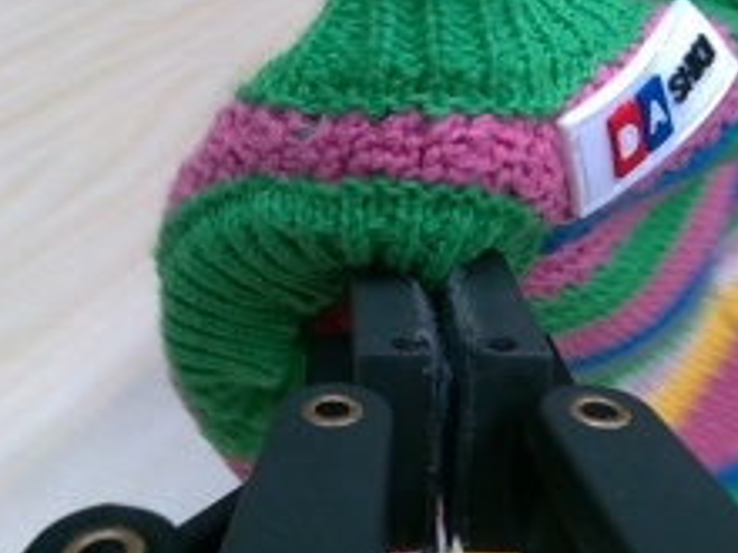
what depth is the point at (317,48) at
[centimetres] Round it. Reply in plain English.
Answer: Looking through the camera, the point at (317,48) is about 9 cm away.
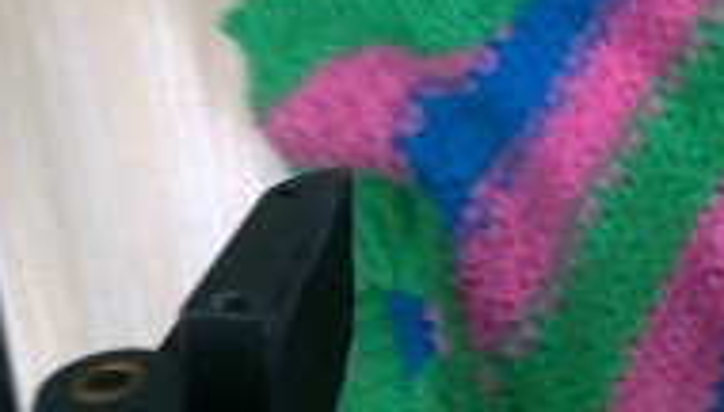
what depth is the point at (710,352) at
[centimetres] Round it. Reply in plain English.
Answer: Looking through the camera, the point at (710,352) is about 9 cm away.
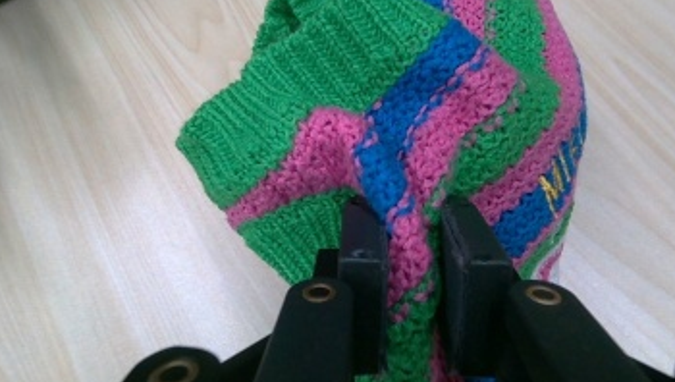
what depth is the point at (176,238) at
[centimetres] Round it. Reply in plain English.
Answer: Looking through the camera, the point at (176,238) is about 22 cm away.
